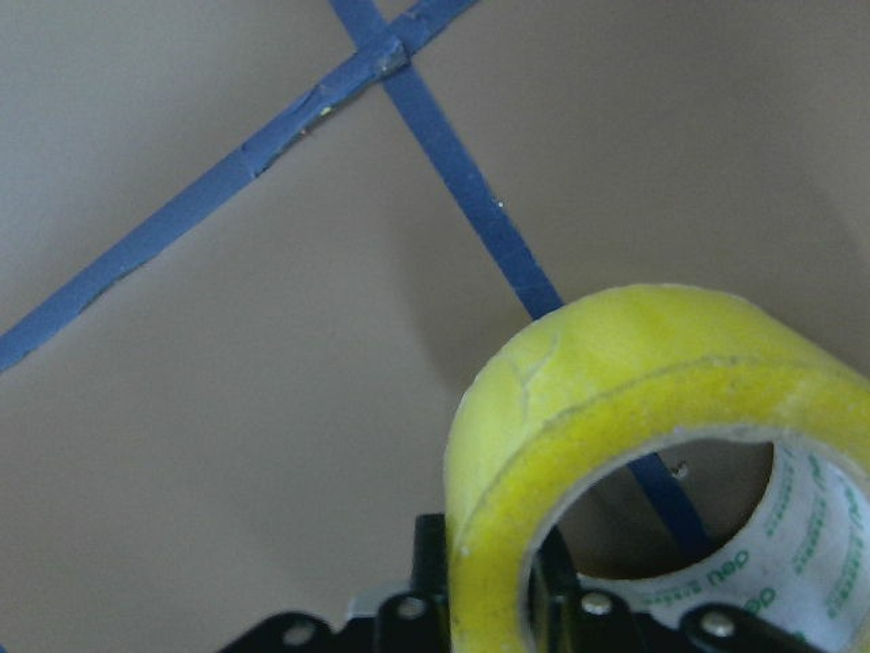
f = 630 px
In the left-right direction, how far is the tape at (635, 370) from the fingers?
Right by 26 millimetres.
